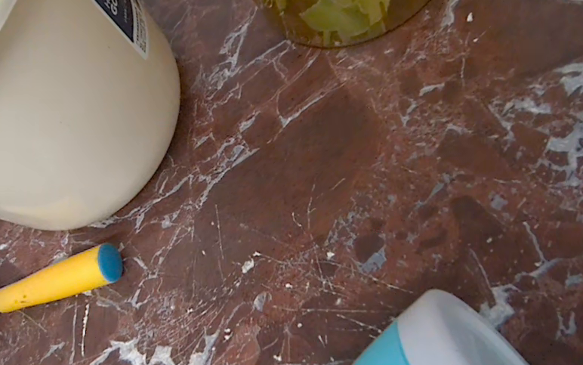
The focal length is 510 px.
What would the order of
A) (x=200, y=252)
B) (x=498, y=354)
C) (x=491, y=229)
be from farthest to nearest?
(x=200, y=252), (x=491, y=229), (x=498, y=354)

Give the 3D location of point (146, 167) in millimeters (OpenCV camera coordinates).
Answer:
(-101, -10, 342)

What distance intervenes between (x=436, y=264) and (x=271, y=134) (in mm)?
129

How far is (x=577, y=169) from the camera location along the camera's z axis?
0.28m

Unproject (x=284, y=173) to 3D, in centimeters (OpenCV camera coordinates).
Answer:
(-0.7, -0.6, 33.0)

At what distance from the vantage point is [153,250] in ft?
1.13

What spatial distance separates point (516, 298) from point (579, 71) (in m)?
0.12

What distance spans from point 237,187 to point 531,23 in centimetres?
19.9

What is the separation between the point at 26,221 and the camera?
326 millimetres

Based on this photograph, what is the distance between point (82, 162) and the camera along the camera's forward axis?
29.2cm

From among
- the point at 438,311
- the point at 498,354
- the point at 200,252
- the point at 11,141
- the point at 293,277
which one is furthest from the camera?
the point at 200,252

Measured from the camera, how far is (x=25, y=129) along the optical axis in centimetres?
24.8

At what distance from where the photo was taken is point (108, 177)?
12.47 inches

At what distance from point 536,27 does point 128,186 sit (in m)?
0.27

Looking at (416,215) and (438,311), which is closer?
(438,311)

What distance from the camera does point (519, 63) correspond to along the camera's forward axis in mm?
304

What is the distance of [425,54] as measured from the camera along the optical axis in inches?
12.78

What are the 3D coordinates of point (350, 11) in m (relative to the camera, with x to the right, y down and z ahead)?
(0.035, -0.098, 0.315)

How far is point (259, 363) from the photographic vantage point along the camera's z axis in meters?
0.30

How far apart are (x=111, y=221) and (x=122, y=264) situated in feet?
0.11

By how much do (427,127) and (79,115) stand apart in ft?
0.66

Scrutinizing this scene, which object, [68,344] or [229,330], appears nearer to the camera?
[229,330]

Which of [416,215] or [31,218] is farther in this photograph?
[31,218]
